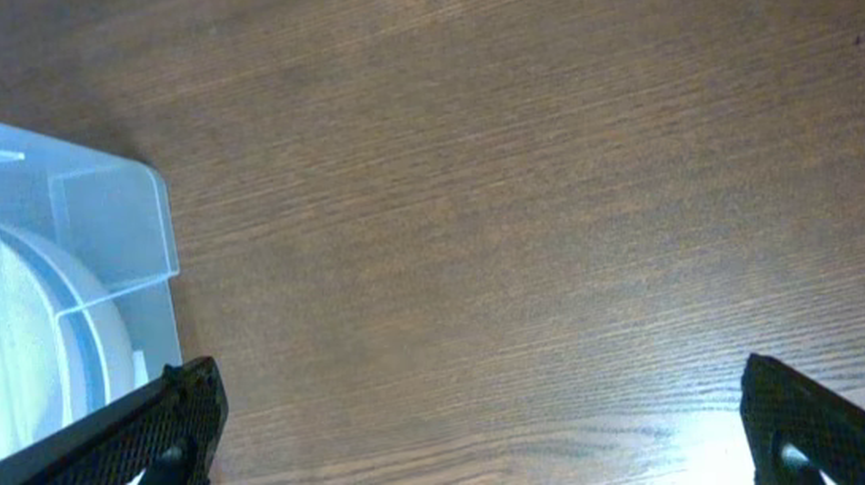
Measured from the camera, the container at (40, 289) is 0.25m away.
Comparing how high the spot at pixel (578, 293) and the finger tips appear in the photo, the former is higher.
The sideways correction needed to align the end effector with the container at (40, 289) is 0.22m to the left.
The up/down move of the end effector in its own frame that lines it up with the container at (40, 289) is 0.08m down.
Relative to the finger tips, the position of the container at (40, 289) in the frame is higher.
